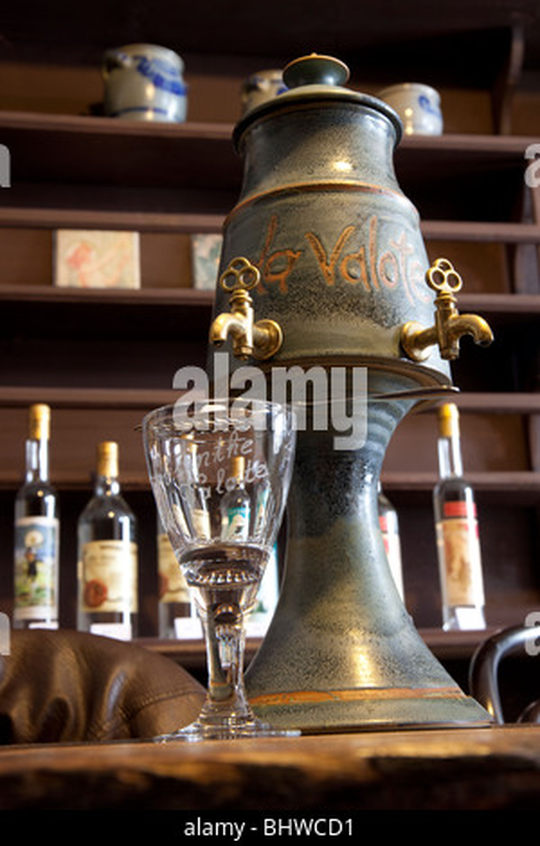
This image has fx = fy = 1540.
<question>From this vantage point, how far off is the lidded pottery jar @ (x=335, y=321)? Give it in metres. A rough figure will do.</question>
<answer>Roughly 0.99 m</answer>
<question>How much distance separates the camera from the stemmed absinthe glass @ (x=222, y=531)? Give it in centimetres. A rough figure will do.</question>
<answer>Roughly 81 cm</answer>
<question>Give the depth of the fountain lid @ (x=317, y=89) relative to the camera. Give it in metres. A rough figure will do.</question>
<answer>Roughly 1.08 m</answer>
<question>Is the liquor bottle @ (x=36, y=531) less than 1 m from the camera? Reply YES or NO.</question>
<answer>NO</answer>
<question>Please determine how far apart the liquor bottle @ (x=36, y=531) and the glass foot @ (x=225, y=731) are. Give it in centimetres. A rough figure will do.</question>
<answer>Roughly 118 cm</answer>
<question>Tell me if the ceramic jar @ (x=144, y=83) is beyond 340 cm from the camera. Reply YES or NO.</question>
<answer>NO</answer>
